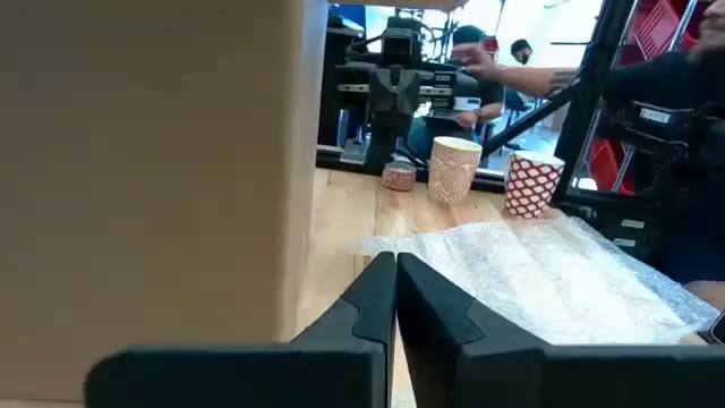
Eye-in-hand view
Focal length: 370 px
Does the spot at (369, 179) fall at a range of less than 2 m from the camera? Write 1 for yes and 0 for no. 1
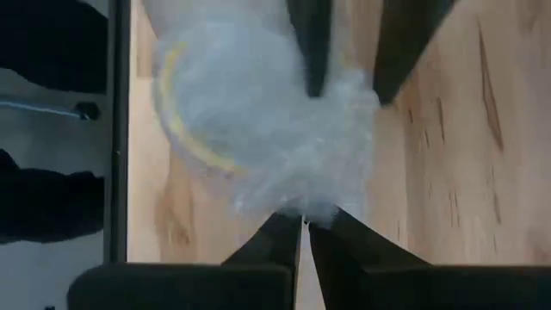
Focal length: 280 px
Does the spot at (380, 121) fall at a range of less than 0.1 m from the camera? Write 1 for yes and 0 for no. 0
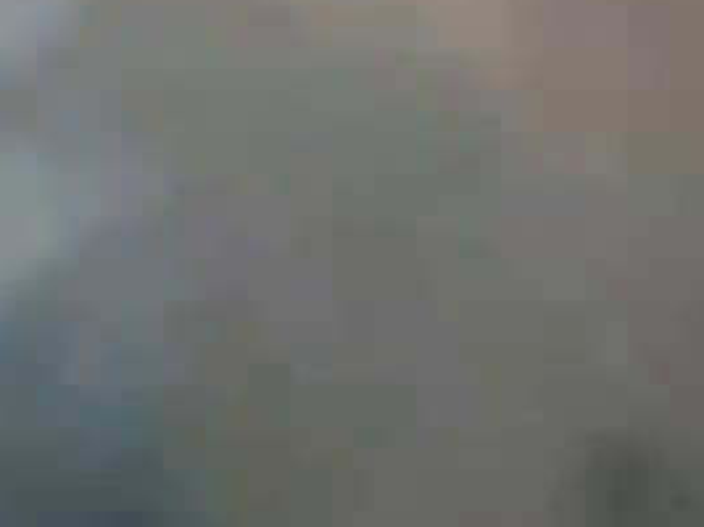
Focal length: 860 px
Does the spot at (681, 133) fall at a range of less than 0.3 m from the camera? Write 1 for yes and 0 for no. 1
